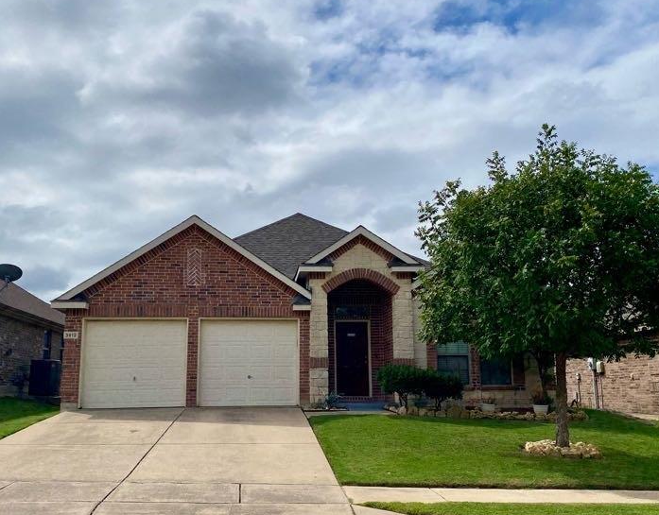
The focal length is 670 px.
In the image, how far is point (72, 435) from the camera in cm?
1350

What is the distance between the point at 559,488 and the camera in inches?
388

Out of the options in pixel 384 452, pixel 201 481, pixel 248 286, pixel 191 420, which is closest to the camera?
pixel 201 481

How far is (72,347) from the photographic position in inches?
683

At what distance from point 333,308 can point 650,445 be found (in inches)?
388

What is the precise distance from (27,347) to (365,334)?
1264 centimetres

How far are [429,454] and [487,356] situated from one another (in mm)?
2031

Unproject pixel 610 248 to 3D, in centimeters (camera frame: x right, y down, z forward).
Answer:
(460, -15, 1088)

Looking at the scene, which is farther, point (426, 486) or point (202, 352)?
point (202, 352)

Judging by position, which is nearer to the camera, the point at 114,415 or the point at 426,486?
the point at 426,486

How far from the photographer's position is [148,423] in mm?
14859

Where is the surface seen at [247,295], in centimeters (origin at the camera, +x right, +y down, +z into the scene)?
(-222, 103, 1810)

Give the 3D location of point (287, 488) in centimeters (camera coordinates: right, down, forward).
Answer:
(-59, 330, 955)

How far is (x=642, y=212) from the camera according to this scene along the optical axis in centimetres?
1098

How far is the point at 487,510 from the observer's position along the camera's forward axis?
321 inches

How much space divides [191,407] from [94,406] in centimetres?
249

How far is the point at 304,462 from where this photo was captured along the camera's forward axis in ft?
37.2

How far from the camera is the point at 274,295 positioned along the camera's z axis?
59.8ft

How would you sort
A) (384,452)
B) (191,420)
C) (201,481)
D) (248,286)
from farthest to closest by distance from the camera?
(248,286), (191,420), (384,452), (201,481)

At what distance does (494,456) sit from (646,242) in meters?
4.55

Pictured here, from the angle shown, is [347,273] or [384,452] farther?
[347,273]

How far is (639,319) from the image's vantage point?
11837 mm

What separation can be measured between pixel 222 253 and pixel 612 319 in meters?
10.4
